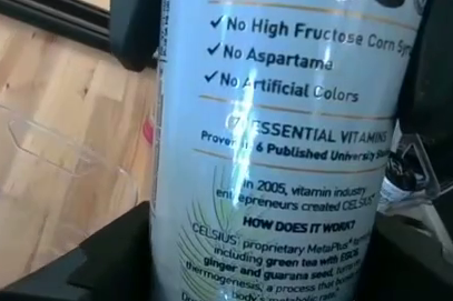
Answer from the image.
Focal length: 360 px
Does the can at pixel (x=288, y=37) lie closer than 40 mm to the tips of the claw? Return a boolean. false
